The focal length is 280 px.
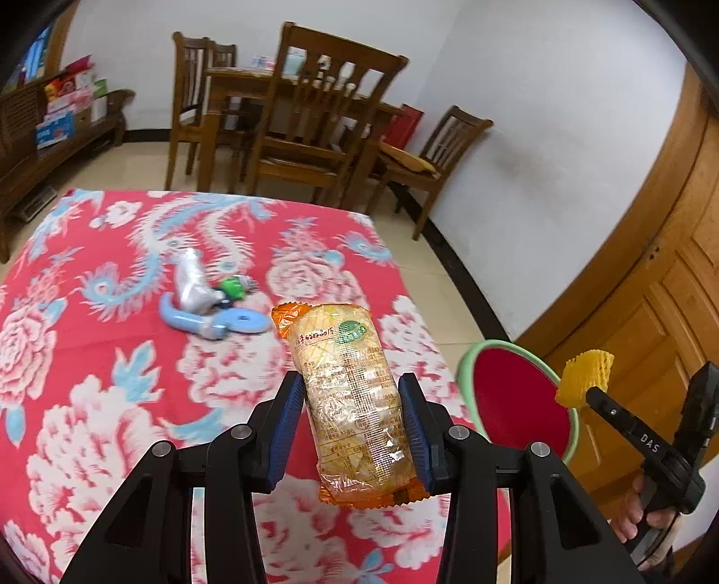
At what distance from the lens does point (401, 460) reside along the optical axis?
95mm

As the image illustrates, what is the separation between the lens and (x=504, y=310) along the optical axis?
4.036 ft

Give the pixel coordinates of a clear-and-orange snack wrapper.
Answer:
(348, 400)

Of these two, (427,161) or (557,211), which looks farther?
(427,161)

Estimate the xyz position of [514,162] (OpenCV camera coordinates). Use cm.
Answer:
(84.4, -76.1, 113.4)

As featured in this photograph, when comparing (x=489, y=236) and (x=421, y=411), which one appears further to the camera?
(x=489, y=236)

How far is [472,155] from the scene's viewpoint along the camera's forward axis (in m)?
1.41

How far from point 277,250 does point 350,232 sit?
139 mm

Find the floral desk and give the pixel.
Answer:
[104, 360]

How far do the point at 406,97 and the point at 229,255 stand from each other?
8.267ft

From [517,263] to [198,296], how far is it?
1.34 m

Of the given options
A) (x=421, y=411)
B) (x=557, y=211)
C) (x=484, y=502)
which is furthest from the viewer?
(x=557, y=211)

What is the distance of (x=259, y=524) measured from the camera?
138 mm

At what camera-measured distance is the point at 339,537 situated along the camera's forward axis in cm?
14.9

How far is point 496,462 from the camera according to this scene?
6.5 centimetres

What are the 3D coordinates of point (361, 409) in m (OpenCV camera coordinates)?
(0.003, 0.039, 0.101)

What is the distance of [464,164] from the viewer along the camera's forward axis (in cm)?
147.5

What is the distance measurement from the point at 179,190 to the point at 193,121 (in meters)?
0.43

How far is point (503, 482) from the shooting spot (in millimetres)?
60
